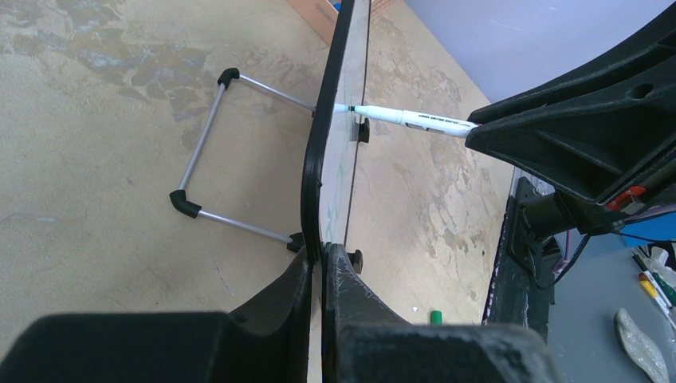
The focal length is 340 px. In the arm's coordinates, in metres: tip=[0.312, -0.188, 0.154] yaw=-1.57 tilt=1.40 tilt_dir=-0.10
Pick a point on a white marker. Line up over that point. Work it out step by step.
White marker: at (438, 124)
Where the gripper would land: (228, 312)
Gap right in the picture: about 0.061 m
Gap up in the picture: about 0.087 m
Picture right, in the arm's axes = (cos(yaw), sin(yaw)) = (cos(-1.57), sin(-1.57)) = (0.001, -1.000)
Picture up, in the arm's axes = (-sin(yaw), cos(yaw)) = (1.000, 0.001)
Move = gap right * picture right + gap up * picture up = 0.061 * (0.001, -1.000) + 0.087 * (1.000, 0.001) = (0.087, -0.061) m
New position = tip + move = (0.312, -0.188) + (0.087, -0.061) = (0.399, -0.249) m
Length of the move = sqrt(0.087^2 + (-0.061)^2) = 0.106 m
Lined up before the move (within 0.02 m)? 0.106 >= 0.02, so no
